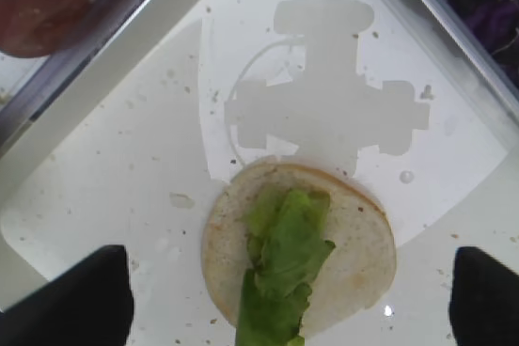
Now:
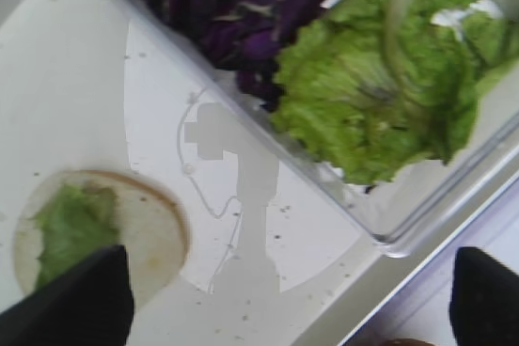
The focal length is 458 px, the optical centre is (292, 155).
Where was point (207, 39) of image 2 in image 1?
[473, 21]
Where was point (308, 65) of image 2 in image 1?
out of view
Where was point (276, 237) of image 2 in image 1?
hidden
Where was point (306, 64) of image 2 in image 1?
out of view
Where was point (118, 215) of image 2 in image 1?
[327, 224]
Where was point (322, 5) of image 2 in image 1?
out of view
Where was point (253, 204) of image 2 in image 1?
[477, 225]
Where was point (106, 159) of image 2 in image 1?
[314, 156]
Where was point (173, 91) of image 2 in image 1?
[405, 83]
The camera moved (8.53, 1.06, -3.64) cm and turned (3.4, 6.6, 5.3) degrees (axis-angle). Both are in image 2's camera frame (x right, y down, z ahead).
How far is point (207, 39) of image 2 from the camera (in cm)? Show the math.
In image 1: (473, 21)
Lens distortion: small
Without the rotation = (473, 21) rotated by (-3.4, -6.6, -5.3) degrees = (401, 41)
Parallax in x = 401 - 207 = 194 px
Pixels from centre = 401 - 292 = 109 px
Depth = (focal length * move right - pixels from centre * move ahead) / parallax = (458 * 8.53 - 109 * (-3.64)) / 194 = (3906.74 - (-396.76)) / 194 = 4303.5 / 194 = 22.2 cm
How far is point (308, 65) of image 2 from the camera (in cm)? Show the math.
In image 1: out of view, so can't triangulate
Estimated depth: about 22.5 cm
